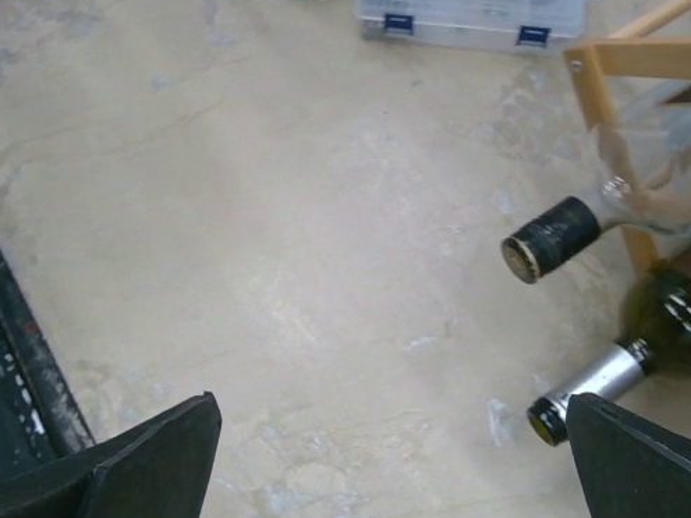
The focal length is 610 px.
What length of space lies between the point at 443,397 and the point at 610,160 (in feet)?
0.683

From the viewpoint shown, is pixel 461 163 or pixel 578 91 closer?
pixel 578 91

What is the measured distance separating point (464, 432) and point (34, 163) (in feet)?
1.396

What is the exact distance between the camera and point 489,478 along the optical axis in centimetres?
41.3

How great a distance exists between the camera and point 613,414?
0.376 feet

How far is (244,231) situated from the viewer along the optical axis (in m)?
0.502

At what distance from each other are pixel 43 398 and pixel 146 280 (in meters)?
0.112

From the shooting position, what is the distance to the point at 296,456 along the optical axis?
0.432m

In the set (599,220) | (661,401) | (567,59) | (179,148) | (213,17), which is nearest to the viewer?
(599,220)

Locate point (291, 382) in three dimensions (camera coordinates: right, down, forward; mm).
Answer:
(-38, 91, 452)

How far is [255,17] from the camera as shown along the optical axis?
58.7cm

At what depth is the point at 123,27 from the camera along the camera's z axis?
59.5cm

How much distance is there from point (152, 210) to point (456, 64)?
0.296 meters

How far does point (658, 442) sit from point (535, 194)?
418mm

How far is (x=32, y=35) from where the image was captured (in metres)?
0.601

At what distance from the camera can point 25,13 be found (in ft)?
2.008

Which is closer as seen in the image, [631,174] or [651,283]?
[631,174]

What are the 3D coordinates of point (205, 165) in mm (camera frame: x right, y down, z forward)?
(-118, -80, 529)

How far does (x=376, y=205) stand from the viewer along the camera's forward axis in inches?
19.66

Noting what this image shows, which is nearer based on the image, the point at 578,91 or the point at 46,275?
the point at 578,91

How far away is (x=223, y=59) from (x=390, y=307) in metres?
0.286

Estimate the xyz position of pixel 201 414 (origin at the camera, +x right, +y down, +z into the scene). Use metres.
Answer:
(-0.031, 0.033, 0.134)

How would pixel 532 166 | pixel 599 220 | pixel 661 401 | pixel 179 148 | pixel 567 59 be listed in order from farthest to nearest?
pixel 179 148, pixel 532 166, pixel 661 401, pixel 567 59, pixel 599 220
